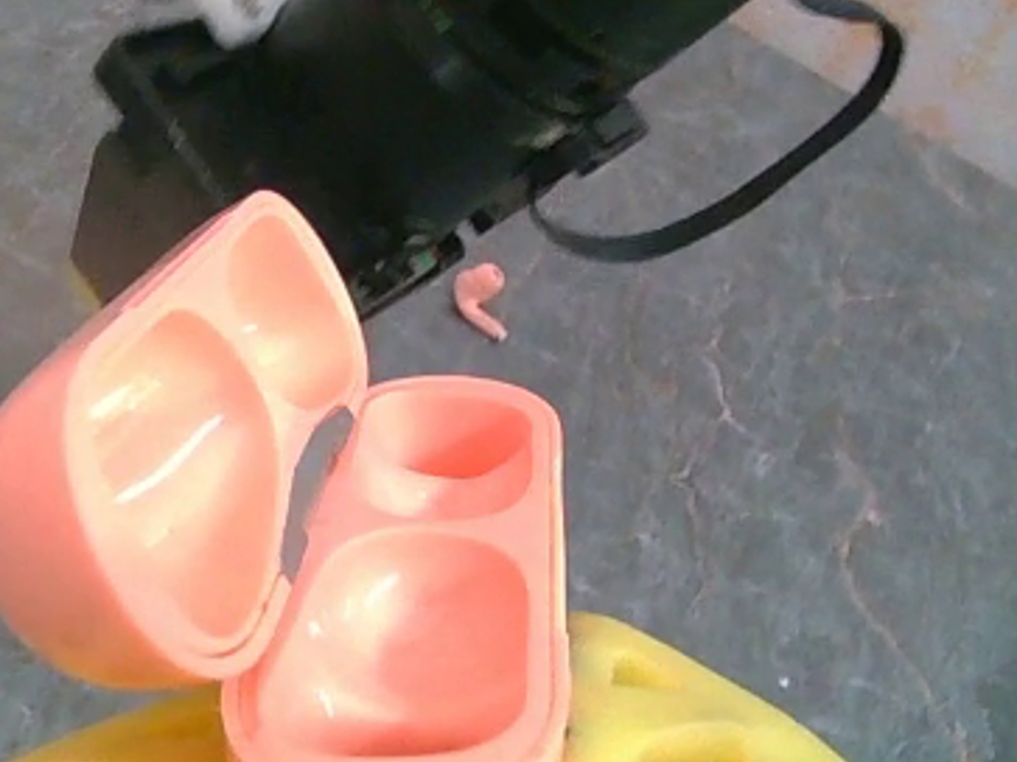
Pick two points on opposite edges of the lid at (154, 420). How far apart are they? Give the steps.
Actual size ≈ 2.0 cm
Edges: (79, 331), (278, 565)
Apparent size = √((278 − 79)² + (565 − 331)²) = 307 px
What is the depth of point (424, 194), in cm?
20.4
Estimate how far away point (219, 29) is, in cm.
21.2
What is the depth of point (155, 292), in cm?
7.9
